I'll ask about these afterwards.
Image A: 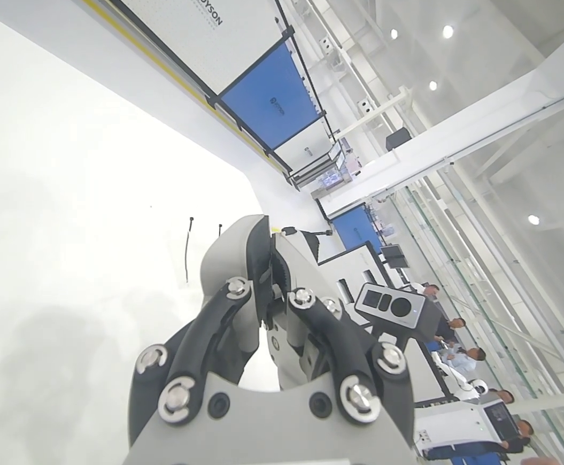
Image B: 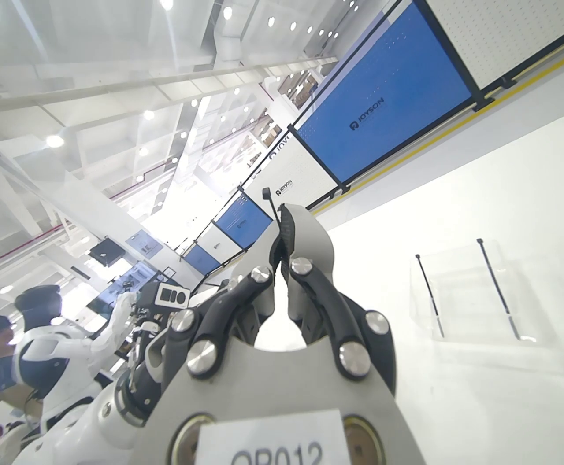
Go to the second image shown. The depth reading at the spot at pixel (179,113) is 6.27 metres.
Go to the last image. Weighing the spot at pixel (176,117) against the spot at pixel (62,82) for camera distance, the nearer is the spot at pixel (62,82).
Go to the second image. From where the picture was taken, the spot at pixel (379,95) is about 1.93 metres away.
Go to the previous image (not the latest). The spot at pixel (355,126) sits 4.77 metres from the camera.
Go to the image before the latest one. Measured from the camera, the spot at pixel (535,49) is 2.62 metres away.
